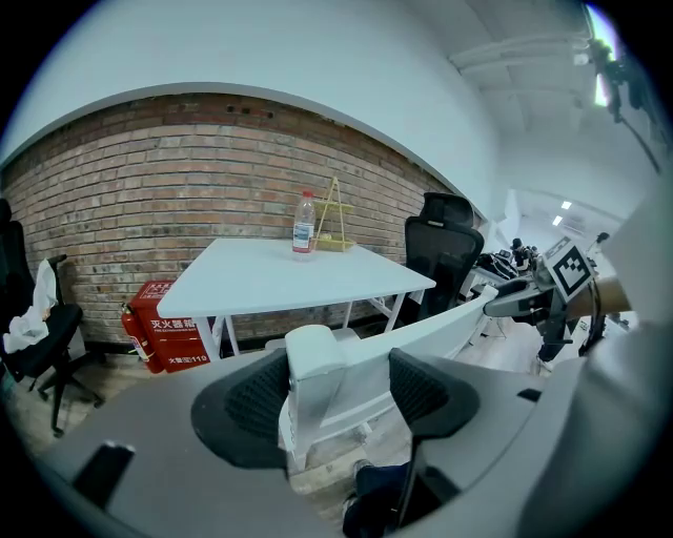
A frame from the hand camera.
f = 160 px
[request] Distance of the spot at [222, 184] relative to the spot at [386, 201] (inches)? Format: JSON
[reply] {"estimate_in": 38.5}
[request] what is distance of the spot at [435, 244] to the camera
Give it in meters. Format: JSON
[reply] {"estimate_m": 0.822}
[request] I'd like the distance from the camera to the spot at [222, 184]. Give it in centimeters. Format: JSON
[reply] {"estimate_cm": 57.2}
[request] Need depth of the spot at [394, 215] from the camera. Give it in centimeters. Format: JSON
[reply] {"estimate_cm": 111.5}
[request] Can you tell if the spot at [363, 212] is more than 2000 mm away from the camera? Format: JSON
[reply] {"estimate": false}
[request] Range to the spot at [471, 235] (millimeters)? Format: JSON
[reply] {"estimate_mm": 651}
